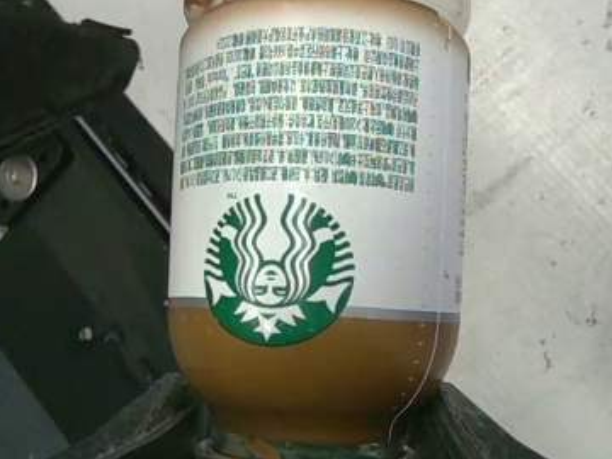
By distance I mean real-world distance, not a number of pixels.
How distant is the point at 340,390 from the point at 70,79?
0.306ft

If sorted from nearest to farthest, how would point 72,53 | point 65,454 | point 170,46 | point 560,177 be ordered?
point 65,454 < point 72,53 < point 560,177 < point 170,46

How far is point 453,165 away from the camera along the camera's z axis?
0.120 meters

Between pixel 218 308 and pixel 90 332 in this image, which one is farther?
pixel 90 332

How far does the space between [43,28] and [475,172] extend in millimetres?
256

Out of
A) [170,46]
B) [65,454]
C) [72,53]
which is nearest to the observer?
[65,454]

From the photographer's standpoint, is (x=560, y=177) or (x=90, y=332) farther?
(x=90, y=332)

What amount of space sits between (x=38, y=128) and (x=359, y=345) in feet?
0.294

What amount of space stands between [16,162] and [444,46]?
39.7 cm

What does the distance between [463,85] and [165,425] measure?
0.073 m

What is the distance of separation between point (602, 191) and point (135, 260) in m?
0.259

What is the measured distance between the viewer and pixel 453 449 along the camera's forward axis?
9.9 centimetres

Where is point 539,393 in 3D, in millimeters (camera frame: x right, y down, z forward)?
(116, 81, 357)

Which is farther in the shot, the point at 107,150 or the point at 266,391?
the point at 107,150

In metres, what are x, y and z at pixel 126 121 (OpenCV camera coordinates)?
(-0.107, -0.064, 0.451)

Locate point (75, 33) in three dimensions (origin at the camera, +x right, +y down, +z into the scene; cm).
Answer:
(-4.9, -4.2, 16.3)

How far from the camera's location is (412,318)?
4.35 inches

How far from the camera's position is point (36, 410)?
454mm

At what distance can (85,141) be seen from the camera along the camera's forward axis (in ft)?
1.493

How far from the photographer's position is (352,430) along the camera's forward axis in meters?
0.112

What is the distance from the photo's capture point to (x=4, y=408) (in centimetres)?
46.2

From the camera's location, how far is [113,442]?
0.326ft

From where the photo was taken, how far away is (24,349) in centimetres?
45.9
